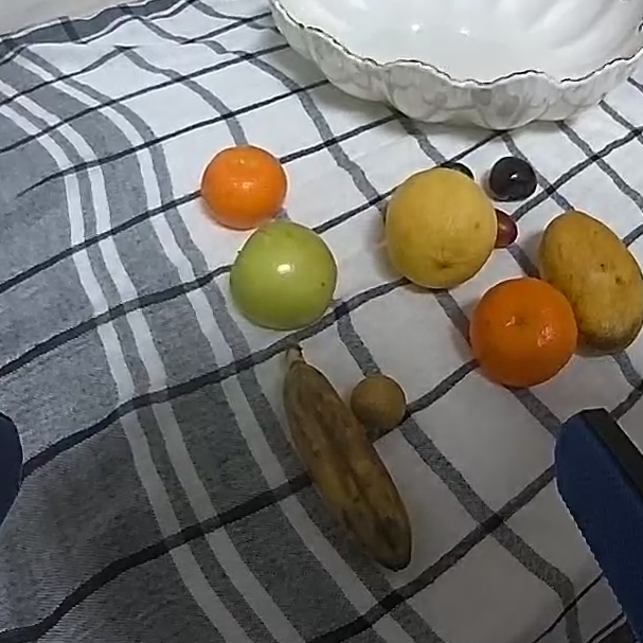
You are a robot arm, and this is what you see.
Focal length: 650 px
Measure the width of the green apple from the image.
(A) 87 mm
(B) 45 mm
B
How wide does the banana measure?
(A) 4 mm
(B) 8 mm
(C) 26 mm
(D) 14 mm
C
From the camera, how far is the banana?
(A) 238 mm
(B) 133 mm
A
